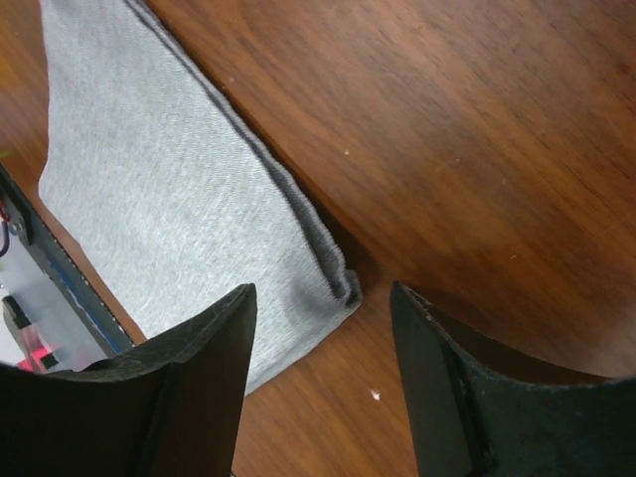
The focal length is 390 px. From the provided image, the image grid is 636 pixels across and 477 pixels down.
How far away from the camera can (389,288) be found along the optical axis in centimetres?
15.4

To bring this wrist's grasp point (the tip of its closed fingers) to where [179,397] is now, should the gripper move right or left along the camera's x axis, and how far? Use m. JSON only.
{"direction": "left", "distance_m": 0.026}

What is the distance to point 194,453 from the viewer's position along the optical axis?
3.19 inches

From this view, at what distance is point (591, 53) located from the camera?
0.086 metres

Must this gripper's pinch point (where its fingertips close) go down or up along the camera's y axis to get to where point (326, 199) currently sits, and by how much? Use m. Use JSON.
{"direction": "up", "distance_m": 0.036}

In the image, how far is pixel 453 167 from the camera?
0.117 m

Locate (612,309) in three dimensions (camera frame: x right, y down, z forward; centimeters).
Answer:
(7.8, 1.8, 10.6)

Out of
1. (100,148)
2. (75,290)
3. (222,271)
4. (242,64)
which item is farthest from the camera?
(75,290)

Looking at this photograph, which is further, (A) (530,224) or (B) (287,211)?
(B) (287,211)

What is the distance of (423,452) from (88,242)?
13.41 inches

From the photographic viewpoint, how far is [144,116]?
212 millimetres

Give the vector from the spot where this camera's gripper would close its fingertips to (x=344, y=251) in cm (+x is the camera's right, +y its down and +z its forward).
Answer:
(0.9, -1.5, 1.2)

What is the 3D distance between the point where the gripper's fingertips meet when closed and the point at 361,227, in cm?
2.9

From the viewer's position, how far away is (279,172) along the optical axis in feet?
0.525

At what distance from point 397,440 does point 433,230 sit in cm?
11.9

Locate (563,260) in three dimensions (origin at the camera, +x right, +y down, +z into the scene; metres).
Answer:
(0.067, 0.005, 0.108)

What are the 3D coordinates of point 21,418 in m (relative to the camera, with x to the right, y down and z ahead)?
(-0.032, 0.018, 0.040)

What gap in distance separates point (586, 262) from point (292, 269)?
0.105m

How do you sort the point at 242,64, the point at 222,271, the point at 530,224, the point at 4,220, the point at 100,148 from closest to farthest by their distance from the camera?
the point at 530,224
the point at 242,64
the point at 222,271
the point at 100,148
the point at 4,220

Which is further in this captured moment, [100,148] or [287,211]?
[100,148]

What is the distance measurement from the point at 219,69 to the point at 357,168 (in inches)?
3.01

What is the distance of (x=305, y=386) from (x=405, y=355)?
11.9cm

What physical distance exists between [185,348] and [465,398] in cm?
5.8

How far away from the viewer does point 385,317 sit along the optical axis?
162mm

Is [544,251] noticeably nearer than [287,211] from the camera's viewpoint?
Yes

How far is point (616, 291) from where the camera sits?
0.103m

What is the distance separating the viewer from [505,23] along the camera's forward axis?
0.094 metres
